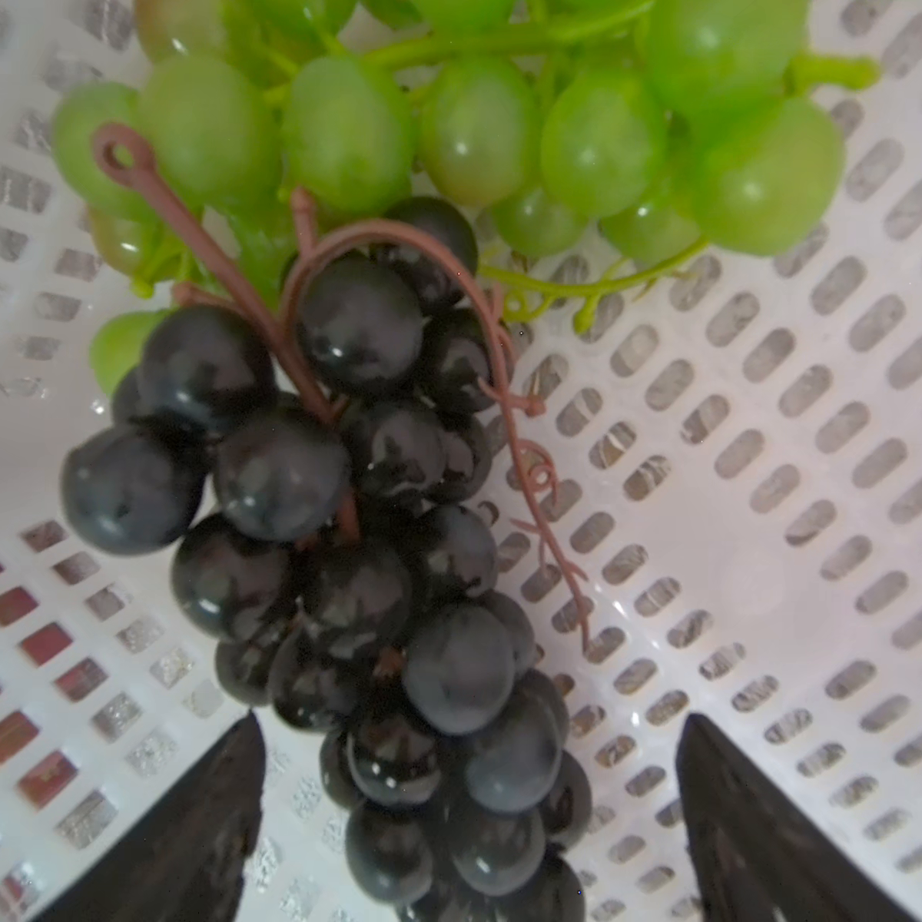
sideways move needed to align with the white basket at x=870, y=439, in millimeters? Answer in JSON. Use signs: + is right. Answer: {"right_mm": 78}
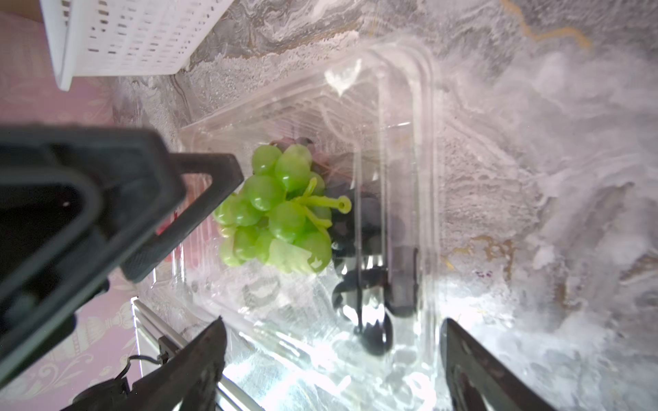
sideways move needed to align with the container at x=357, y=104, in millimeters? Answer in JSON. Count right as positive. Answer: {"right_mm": 18}
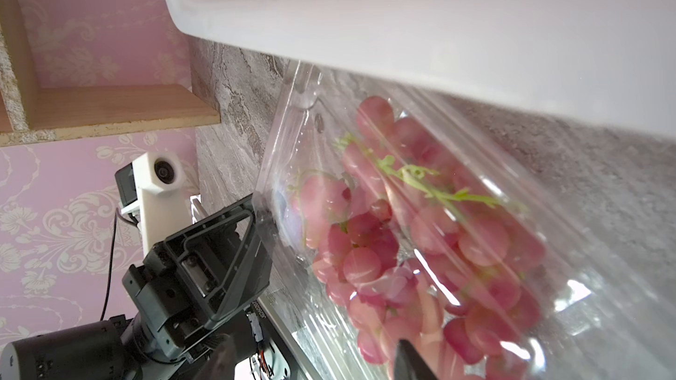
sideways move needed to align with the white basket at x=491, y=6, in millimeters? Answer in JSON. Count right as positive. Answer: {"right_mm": 25}
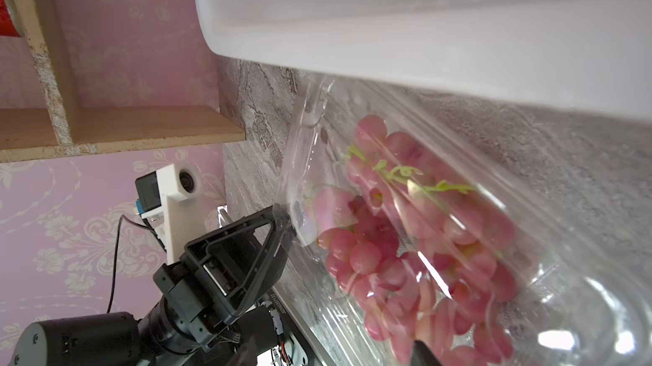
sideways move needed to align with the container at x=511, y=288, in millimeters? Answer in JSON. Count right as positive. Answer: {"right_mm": 96}
